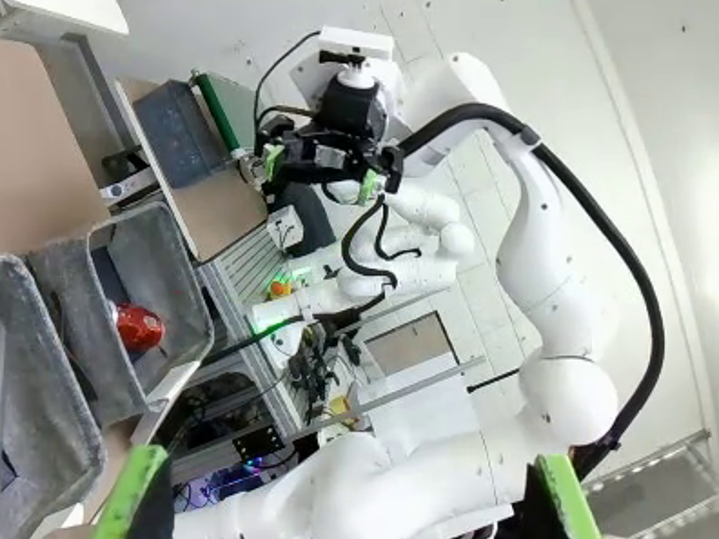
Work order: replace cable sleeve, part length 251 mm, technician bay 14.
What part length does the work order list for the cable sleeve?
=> The work order lists a part length of 251 mm.
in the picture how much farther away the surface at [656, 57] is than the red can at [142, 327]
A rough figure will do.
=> about 1.8 m
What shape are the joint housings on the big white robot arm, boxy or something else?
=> Rounded, smooth and bulbous
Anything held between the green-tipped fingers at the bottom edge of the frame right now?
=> No, the green-tipped fingers are apart with nothing held between them.
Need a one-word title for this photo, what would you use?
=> Robots
